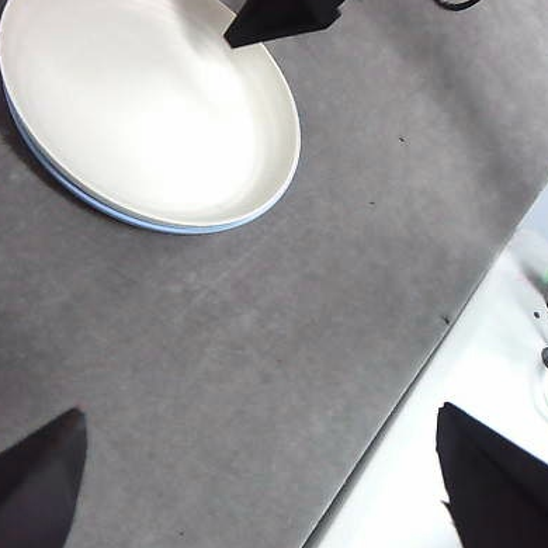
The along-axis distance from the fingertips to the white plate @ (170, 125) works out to 13.5 inches.
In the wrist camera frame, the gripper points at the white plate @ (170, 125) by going up.
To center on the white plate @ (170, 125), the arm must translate left.
